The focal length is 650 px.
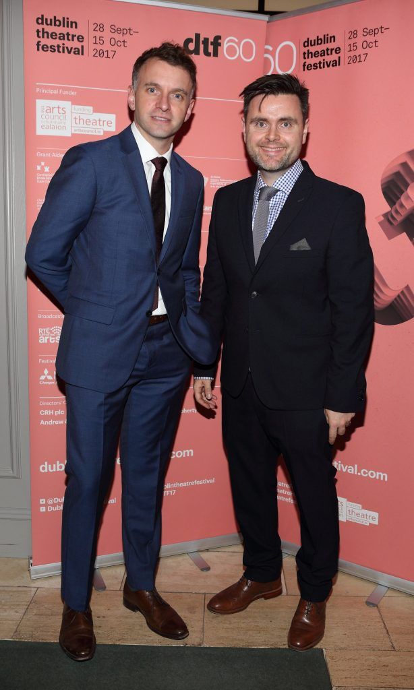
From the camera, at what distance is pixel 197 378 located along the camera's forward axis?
8.73 ft

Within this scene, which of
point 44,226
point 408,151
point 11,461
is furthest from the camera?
point 11,461

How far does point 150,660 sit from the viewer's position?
7.67 ft

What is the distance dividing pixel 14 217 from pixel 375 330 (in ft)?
5.41

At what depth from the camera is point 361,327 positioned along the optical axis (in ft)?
7.38

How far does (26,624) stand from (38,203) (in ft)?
5.52

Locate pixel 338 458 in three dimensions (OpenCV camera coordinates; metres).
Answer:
(0.60, 0.52, 2.97)

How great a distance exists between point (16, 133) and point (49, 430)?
1290mm

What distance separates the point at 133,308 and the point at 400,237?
3.82 feet

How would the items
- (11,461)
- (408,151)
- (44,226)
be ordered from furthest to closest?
(11,461), (408,151), (44,226)

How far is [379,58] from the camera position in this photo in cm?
258

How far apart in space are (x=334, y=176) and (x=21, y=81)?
139 cm

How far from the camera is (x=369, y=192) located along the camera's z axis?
2691mm

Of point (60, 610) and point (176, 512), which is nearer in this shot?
point (60, 610)

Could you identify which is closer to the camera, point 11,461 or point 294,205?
point 294,205

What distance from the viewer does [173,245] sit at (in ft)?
7.68

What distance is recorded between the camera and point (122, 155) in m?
2.22

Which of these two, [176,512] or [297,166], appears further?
[176,512]

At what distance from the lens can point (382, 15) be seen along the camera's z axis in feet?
8.41

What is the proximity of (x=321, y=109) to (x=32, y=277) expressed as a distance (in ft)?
4.66

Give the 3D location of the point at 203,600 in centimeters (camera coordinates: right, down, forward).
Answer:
(-1, 108, 274)

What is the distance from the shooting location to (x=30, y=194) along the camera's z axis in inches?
105

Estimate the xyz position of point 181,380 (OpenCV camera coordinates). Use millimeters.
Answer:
(-97, 136, 2496)
